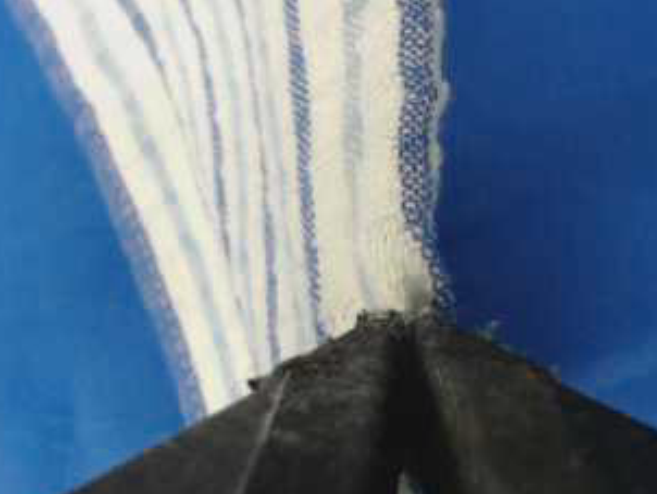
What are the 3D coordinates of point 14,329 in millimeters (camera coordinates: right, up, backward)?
(-72, -19, -325)

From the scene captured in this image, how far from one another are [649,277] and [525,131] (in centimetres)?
4.4

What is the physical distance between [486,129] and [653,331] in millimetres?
61

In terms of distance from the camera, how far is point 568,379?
0.997ft

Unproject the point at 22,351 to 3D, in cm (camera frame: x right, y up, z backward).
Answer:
(-6.9, -2.4, -32.3)

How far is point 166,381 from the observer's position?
0.315 meters

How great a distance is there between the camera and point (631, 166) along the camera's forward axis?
0.317 metres

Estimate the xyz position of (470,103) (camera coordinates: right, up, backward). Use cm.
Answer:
(3.3, 3.3, -32.8)

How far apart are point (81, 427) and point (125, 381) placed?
0.014 meters

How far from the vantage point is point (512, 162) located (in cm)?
32.2

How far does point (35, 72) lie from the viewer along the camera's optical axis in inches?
13.57

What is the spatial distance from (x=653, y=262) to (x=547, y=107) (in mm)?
44

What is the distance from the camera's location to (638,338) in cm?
30.4

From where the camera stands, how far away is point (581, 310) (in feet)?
1.011

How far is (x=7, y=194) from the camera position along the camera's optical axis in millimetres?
337

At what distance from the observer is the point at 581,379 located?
0.303 metres
